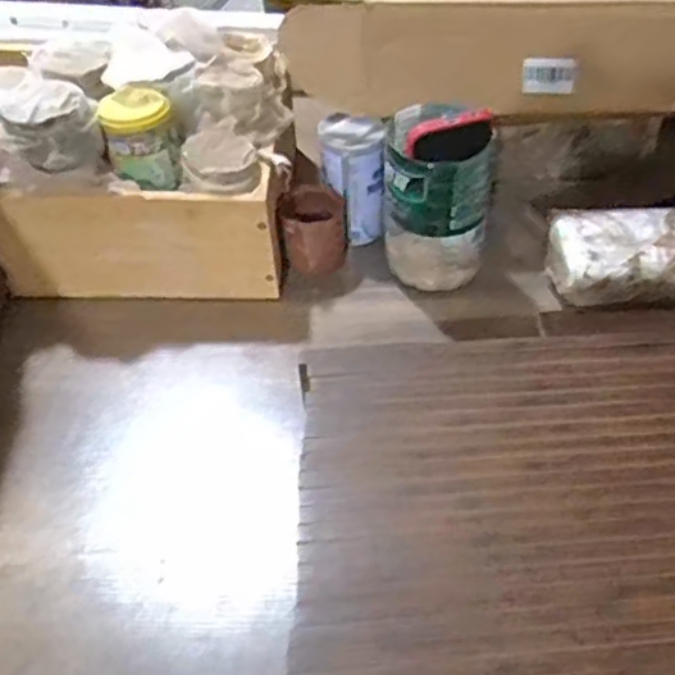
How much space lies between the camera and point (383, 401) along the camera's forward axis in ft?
2.082

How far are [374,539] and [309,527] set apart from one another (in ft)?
0.161

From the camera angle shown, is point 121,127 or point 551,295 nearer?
point 121,127

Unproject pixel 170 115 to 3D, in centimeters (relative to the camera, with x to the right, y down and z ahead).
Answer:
(-15.1, -20.1, 74.9)

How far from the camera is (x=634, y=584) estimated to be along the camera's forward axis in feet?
1.651

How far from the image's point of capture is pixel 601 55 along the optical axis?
0.830 meters

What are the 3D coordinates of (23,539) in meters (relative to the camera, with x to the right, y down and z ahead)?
(-0.253, 0.166, 0.629)

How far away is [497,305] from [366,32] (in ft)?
0.997

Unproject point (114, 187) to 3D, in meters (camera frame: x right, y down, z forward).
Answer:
(-0.195, -0.130, 0.717)

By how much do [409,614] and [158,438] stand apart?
0.948 ft

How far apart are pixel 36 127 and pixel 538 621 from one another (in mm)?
575

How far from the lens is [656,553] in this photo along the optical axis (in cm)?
51.9

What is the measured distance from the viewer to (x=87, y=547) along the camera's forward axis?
24.15 inches

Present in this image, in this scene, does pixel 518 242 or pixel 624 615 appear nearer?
pixel 624 615

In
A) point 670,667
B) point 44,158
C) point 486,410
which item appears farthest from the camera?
point 44,158

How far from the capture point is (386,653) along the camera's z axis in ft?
1.593

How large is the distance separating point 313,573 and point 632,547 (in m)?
0.233

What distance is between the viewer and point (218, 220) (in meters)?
0.739

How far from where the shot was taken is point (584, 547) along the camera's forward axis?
526 millimetres

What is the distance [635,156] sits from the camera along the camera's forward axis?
90.5cm

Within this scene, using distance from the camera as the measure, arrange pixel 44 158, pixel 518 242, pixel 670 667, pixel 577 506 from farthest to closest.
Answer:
pixel 518 242 > pixel 44 158 > pixel 577 506 > pixel 670 667

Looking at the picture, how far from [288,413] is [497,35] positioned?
0.461 m

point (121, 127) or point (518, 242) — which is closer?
point (121, 127)
